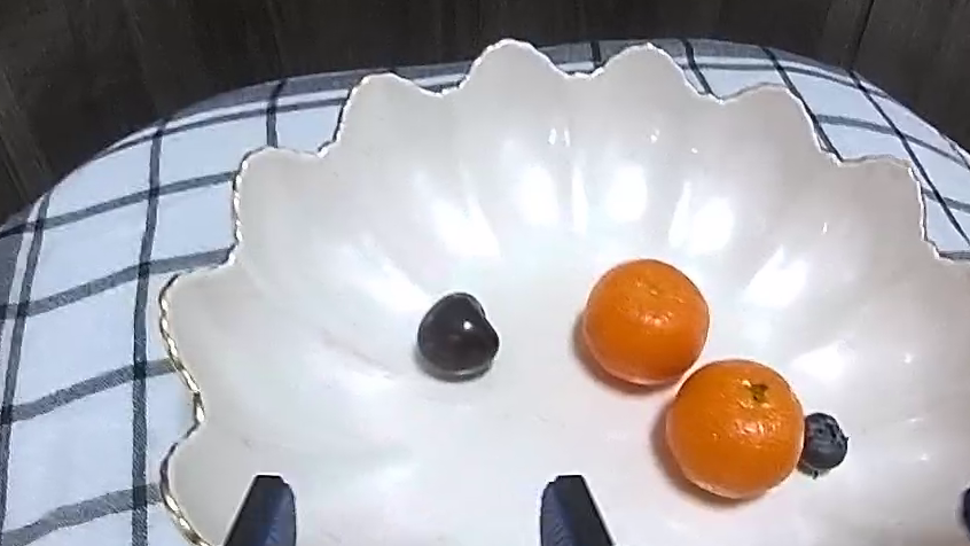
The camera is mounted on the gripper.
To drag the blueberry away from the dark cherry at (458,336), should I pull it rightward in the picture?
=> Yes
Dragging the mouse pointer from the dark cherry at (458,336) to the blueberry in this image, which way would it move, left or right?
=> Right
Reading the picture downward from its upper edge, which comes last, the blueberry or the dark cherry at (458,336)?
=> The blueberry
